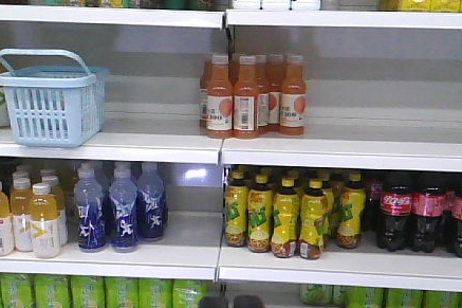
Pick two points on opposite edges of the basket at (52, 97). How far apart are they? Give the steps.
True size ≈ 23.0 cm
Endpoints: (5, 97), (103, 99)
Size in pixels = √((103 − 5)² + (99 − 97)²) = 98 px
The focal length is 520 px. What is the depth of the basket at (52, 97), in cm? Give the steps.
Depth = focal length × true size ÷ size in pixels = 520 × 23.0 ÷ 98 = 122.0 cm
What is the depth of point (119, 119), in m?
1.47
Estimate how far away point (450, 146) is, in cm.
123.8
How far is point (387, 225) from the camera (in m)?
1.36
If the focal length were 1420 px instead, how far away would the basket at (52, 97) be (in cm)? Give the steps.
Depth = focal length × true size ÷ size in pixels = 1420 × 23.0 ÷ 98 = 333.3 cm
